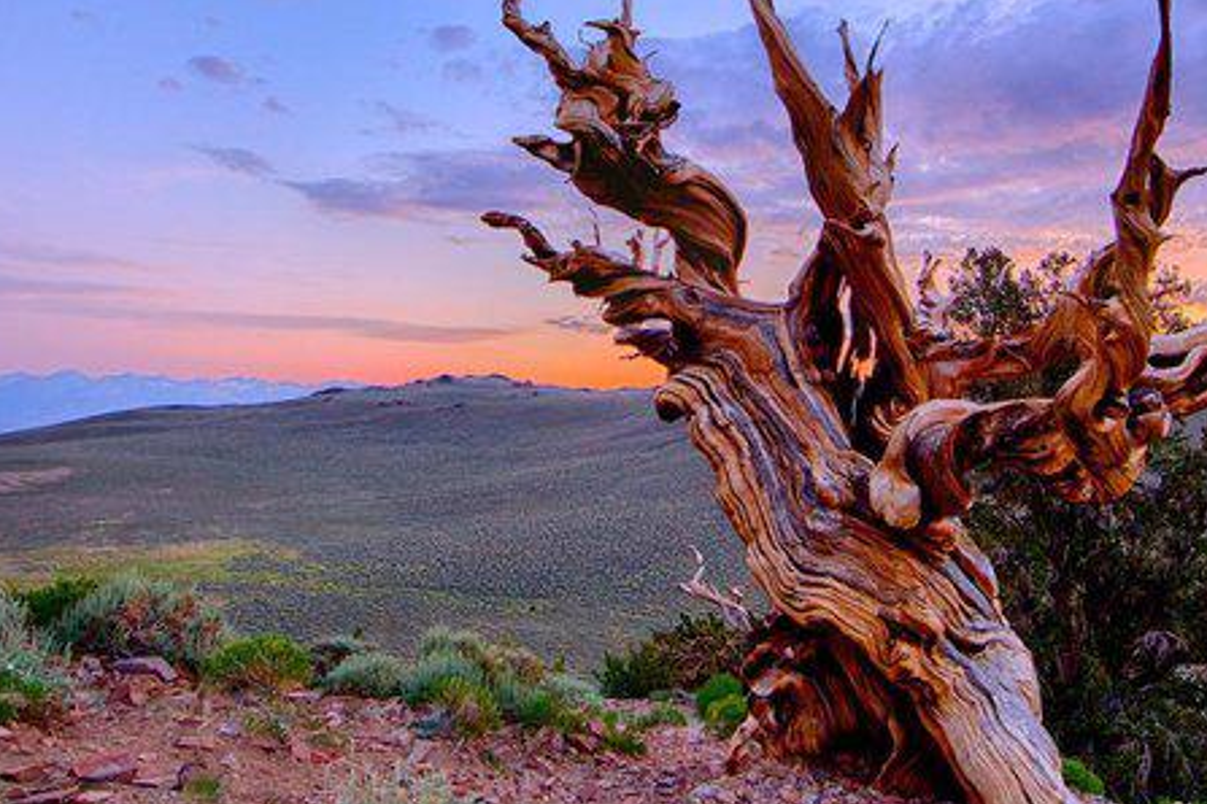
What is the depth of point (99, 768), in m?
4.711
